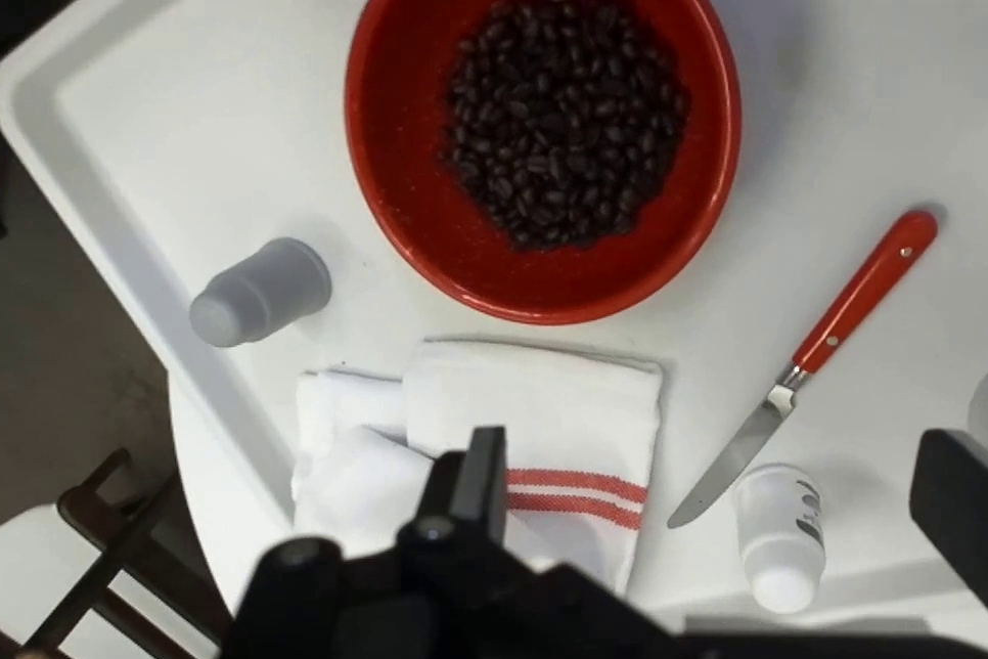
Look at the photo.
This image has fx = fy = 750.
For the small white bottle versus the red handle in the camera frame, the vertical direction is down.
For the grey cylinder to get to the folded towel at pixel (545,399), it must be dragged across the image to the right.
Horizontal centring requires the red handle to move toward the left.
